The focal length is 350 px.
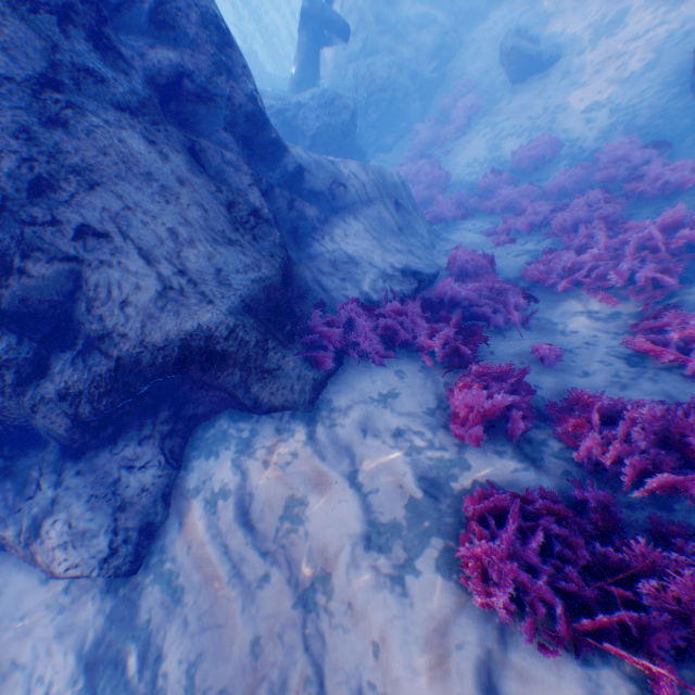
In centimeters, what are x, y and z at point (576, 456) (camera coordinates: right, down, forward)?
(231, 110, 352)

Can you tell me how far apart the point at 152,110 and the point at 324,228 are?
3.67 meters

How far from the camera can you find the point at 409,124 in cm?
1625

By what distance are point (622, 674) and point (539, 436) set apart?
208 centimetres

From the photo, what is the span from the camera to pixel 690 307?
505cm

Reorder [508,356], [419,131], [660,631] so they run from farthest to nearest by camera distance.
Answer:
[419,131] → [508,356] → [660,631]

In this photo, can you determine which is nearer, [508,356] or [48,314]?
[48,314]

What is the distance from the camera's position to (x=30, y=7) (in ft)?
11.0

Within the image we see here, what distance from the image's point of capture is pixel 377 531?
3.60 meters

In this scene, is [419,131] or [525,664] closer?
[525,664]

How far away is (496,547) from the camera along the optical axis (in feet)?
9.35

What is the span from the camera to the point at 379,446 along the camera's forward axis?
14.2 ft

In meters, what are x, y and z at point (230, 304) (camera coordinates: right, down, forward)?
(-1.39, -0.51, 4.14)

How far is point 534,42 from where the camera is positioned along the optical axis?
12.9 metres

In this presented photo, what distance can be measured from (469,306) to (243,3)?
36078 millimetres

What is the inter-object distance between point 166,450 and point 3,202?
3.33 metres

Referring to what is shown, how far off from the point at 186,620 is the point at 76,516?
1.88m

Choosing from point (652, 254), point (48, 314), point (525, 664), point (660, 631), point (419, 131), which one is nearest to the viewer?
point (660, 631)

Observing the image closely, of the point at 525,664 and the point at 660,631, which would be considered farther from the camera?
the point at 525,664

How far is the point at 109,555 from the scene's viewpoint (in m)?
4.22

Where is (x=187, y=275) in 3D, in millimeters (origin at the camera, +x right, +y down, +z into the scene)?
(-1871, -843, 4059)

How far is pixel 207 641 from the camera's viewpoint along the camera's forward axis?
3.59m

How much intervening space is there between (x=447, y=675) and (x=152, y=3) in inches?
318
